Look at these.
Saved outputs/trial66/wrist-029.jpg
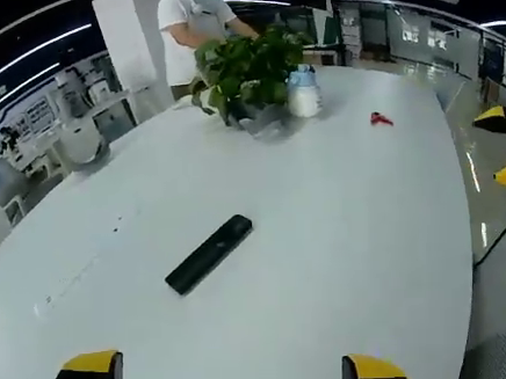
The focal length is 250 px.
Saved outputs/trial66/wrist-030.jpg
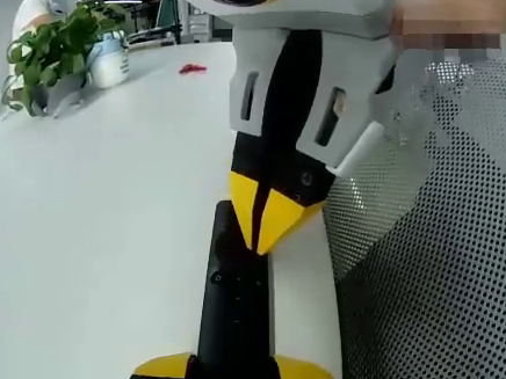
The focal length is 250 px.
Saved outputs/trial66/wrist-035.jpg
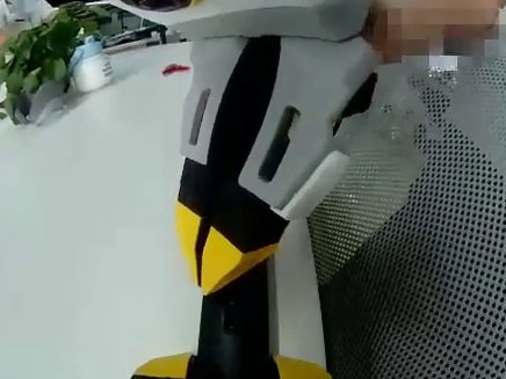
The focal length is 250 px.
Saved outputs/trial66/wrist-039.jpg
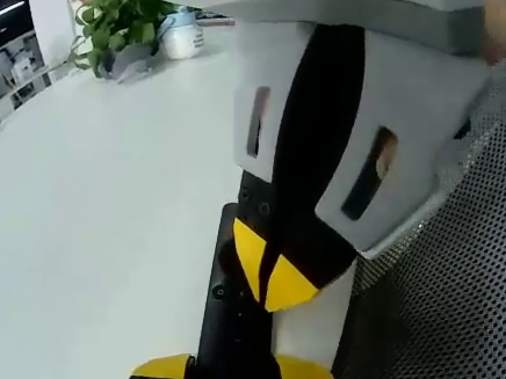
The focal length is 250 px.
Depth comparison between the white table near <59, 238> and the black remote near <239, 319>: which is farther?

the white table

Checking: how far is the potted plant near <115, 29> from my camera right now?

42.9cm

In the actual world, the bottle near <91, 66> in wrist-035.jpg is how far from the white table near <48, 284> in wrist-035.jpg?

54.9cm

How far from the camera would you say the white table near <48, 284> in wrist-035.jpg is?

14.2cm

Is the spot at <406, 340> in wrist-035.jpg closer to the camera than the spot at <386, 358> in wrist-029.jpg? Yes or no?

yes

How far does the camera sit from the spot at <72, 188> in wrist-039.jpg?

22.6cm

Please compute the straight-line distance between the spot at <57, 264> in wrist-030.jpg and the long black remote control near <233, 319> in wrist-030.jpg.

16.3cm

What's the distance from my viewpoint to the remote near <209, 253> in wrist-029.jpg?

33.5cm

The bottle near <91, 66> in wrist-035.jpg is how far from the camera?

45.6cm

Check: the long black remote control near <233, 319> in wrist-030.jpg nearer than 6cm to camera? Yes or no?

no

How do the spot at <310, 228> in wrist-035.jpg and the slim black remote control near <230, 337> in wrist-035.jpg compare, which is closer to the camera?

the slim black remote control near <230, 337> in wrist-035.jpg

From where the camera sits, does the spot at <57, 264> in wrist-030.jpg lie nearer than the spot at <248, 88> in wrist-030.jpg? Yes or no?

no

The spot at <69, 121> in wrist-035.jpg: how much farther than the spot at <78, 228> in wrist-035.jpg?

17.8cm

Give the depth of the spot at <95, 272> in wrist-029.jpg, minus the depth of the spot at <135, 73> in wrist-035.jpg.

-21.9cm

